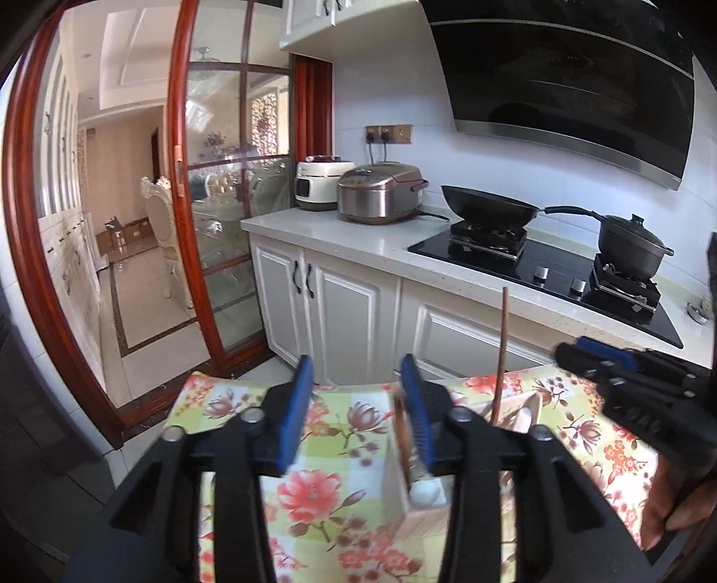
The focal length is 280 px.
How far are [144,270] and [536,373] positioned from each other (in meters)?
3.918

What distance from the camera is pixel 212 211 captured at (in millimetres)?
1129

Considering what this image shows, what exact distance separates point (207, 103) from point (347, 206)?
2.789 feet

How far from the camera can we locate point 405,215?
100.9 centimetres

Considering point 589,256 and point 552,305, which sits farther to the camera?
point 589,256

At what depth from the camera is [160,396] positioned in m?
1.187

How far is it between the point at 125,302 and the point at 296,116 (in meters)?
2.430

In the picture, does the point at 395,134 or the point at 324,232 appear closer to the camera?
the point at 324,232

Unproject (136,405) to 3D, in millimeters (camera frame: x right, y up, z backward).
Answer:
(-1241, -619, -1084)

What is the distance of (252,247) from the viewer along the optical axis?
1.150 meters

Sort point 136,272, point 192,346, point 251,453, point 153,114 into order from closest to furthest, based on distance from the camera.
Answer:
1. point 251,453
2. point 192,346
3. point 136,272
4. point 153,114

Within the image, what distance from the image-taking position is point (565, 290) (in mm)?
505

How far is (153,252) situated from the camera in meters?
3.388

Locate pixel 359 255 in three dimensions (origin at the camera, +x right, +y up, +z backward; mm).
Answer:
(6, 105, -739)

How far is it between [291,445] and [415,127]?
4.233 feet

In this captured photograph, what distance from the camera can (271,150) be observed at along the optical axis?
4.167 feet

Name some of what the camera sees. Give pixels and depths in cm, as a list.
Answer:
- basket (421, 515): 13.6 cm

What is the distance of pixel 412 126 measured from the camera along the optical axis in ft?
3.478
